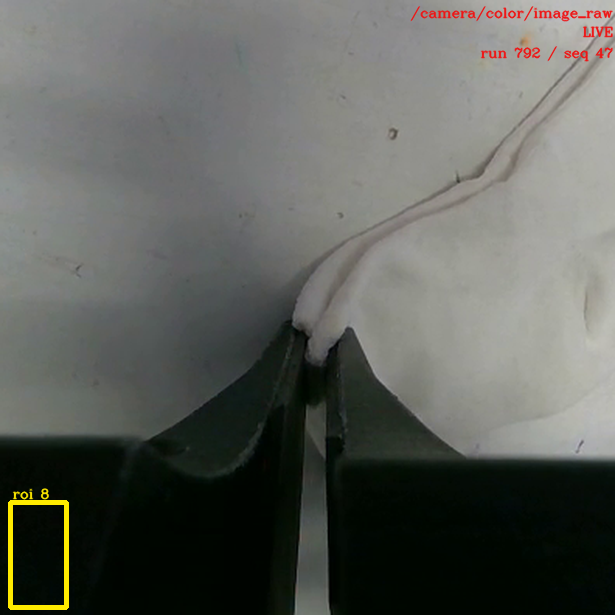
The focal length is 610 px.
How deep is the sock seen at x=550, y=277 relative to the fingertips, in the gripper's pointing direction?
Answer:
1.5 inches.
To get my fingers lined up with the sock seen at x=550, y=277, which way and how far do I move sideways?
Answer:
2.7 inches right.
